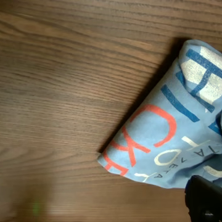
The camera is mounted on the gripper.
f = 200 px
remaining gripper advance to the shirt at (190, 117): 11 cm
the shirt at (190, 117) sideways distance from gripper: 10 cm to the right
